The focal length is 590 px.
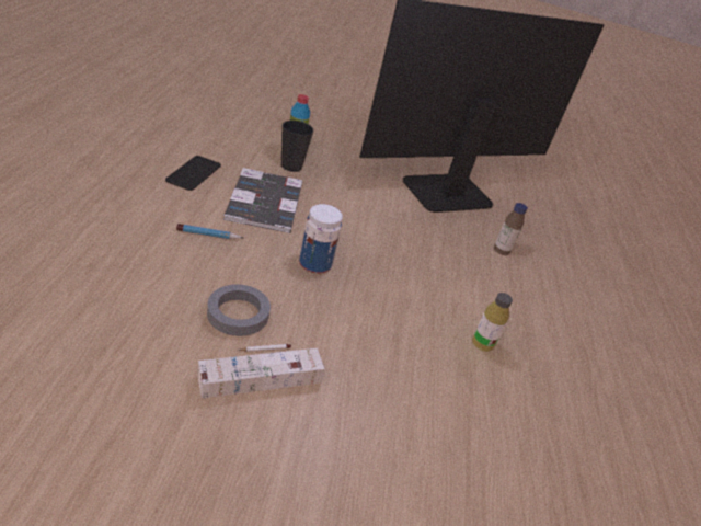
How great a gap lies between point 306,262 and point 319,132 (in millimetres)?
652

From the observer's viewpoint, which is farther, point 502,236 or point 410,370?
point 502,236

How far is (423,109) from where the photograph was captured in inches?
54.51

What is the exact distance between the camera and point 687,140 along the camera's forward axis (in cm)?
239.4

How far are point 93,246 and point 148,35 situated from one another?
1.163m

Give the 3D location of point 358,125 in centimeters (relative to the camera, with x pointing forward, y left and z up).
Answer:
(182.7, -2.6, 42.5)

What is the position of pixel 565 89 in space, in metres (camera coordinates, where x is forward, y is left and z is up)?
(1.527, -0.565, 0.456)

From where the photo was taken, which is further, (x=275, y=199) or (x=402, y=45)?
(x=275, y=199)

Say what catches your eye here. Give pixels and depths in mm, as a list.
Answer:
- book [264, 201]: 1369 mm
- box [259, 373]: 942 mm
- marker [207, 231]: 1236 mm

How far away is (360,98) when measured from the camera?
2.001 metres

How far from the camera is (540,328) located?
1231 mm

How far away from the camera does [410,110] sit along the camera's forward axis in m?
1.371

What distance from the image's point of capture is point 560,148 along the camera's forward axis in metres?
2.032

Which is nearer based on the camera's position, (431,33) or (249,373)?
(249,373)

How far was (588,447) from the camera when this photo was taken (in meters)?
1.002

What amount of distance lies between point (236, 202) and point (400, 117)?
426 mm

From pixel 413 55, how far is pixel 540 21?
333mm

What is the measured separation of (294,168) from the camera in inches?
59.60
